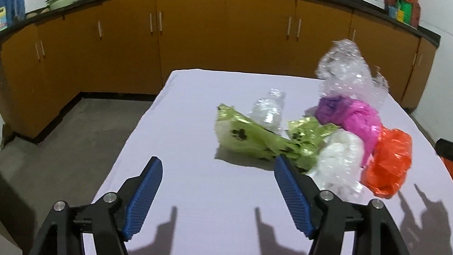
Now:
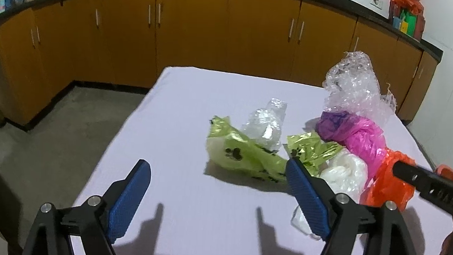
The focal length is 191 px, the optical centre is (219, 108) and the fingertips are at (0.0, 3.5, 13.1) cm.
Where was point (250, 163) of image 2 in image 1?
[255, 143]
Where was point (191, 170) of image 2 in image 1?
[202, 158]
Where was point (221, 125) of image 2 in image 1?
[227, 110]
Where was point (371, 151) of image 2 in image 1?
[366, 129]
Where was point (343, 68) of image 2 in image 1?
[333, 56]
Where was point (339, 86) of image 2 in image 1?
[331, 73]
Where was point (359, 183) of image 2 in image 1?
[356, 156]
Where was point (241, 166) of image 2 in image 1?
[247, 146]
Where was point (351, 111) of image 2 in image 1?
[345, 95]
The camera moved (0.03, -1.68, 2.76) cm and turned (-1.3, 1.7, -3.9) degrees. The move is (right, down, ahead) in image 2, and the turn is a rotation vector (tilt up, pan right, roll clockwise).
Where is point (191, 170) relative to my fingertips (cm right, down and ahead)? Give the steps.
Same point in image 1: (202, 158)
Lens distortion: too large to triangulate
Estimated depth ≈ 20.1 cm
Right of the camera ≈ -3.1 cm
Down from the camera ≈ 6.8 cm
Offset = (right, down, depth) - fingertips = (-3.1, 6.8, 20.1) - (0.0, 3.5, 13.1) = (-3.1, 3.3, 7.0) cm
Between the fingers? no
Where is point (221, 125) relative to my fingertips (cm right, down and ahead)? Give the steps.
Same point in image 1: (227, 110)
Lens distortion: small
With the camera's turn undone = (227, 110) rotated by (1.3, -1.7, 3.9) degrees = (221, 106)
Disparity in y = 106 - 125 = -19 px
Pixels from centre = 106 - 108 = -2 px
Depth = (focal length × move down - pixels from centre × move ahead) / disparity = (191 × (-1.68) - (-2) × 2.76) / (-19) = (-320.88 - (-5.52)) / (-19) = -315.36 / (-19) = 16.6 cm
Right of the camera = (x - centre x) × depth / focal length = (221 - 219) × 16.6 / 191 = 0.2 cm
Down from the camera = (y - centre y) × depth / focal length = (125 - 108) × 16.6 / 191 = 1.5 cm
Offset = (right, down, depth) - fingertips = (0.2, 1.5, 16.6) - (0.0, 3.5, 13.1) = (0.2, -2.0, 3.5) cm
Between the fingers? no
